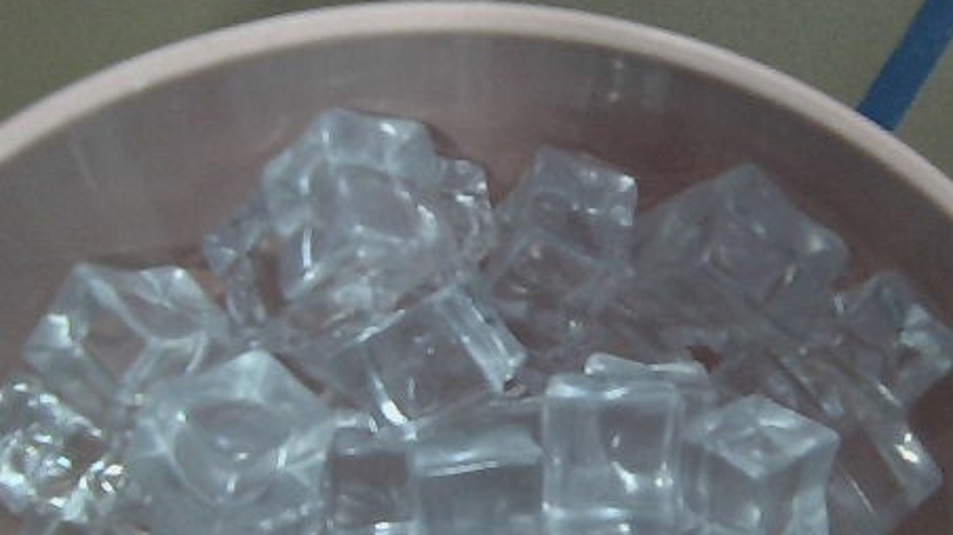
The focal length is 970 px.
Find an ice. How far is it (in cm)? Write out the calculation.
Position in the image: (117, 331)
Edges: (42, 382), (194, 280)
Span in pixels = sqrt((194 - 42)**2 + (382 - 280)**2) = 183 px
True span ~ 2.8 cm
Distance = focal length * true span / span in pixels = 970 * 2.8 / 183 = 14.8 cm
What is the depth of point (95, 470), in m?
0.160
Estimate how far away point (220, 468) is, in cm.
15.8
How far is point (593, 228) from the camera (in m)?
0.163
